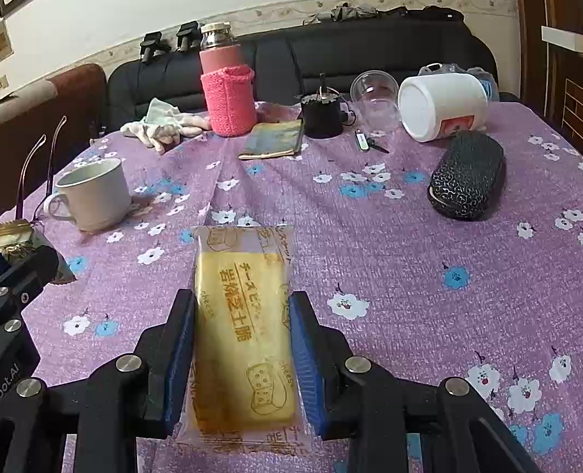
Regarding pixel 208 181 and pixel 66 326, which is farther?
pixel 208 181

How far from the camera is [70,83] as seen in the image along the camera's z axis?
4.345 feet

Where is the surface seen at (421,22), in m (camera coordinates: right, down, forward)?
(0.595, -0.886, 1.156)

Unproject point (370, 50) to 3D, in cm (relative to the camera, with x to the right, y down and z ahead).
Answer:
(36.0, -76.1, 123.5)

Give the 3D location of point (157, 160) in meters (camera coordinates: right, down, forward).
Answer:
(-0.210, -0.119, 0.493)

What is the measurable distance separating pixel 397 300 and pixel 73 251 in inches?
12.84

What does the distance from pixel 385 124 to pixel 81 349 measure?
452 mm

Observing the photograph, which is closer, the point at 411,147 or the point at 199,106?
the point at 411,147

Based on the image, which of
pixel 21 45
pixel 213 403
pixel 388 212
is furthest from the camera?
pixel 21 45

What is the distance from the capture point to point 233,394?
0.100 m

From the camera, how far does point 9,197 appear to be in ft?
3.469

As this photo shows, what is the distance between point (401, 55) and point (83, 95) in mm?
1582

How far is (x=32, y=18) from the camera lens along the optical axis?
1.334 meters

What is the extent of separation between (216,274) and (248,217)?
8.03 inches

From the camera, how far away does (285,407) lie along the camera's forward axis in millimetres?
101

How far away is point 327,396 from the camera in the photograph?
0.073 m

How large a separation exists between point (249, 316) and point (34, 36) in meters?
2.453

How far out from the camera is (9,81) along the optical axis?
1.618 meters

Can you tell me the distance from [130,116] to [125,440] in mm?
1694

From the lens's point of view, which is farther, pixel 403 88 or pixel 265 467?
pixel 403 88

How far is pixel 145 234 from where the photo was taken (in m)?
0.324

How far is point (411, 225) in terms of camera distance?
11.33 inches

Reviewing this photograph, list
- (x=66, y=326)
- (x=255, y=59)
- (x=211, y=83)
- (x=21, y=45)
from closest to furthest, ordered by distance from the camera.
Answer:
(x=66, y=326)
(x=211, y=83)
(x=255, y=59)
(x=21, y=45)
